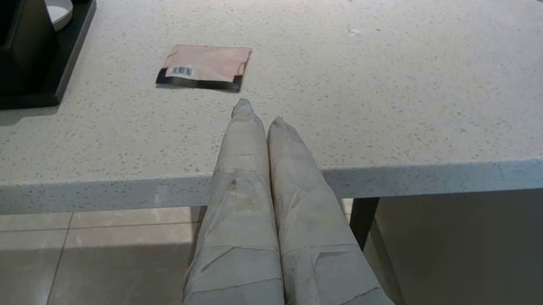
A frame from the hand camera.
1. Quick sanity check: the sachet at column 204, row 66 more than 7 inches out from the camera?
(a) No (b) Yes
(b)
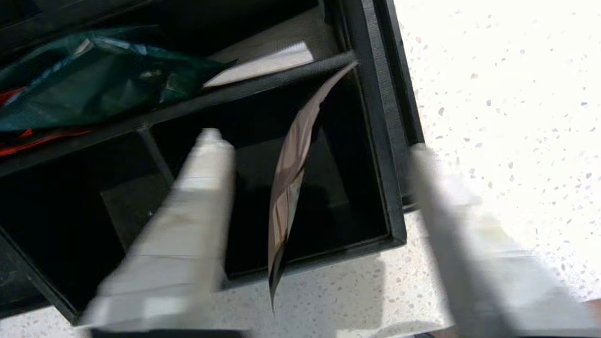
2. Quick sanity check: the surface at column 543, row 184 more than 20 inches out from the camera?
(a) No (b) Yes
(a)
